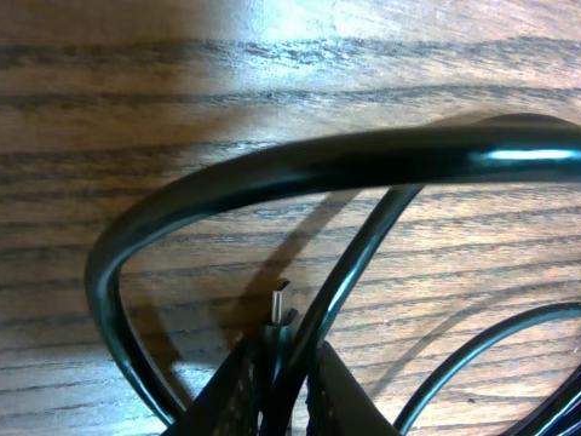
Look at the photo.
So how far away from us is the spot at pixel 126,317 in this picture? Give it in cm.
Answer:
8.3 centimeters.
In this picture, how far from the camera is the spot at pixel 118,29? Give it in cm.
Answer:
6.4 centimeters.
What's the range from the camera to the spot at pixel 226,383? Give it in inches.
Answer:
2.6 inches.
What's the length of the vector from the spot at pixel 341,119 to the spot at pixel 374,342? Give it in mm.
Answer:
61 millimeters.
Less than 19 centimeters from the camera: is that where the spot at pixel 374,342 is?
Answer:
Yes.
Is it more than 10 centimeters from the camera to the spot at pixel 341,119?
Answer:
No.
